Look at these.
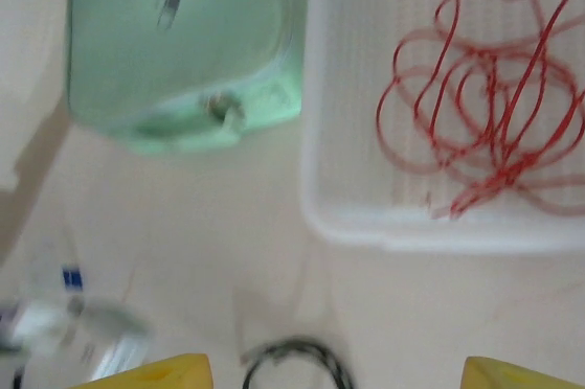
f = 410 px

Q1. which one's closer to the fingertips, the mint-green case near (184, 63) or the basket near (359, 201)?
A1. The basket

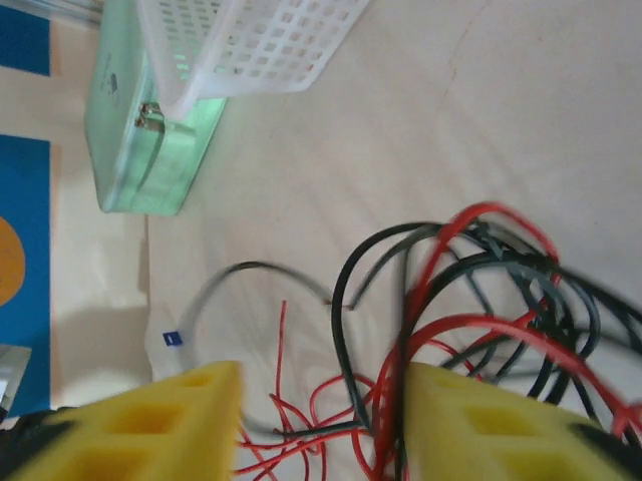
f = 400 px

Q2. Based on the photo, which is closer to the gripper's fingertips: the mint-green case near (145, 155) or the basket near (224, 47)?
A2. The basket

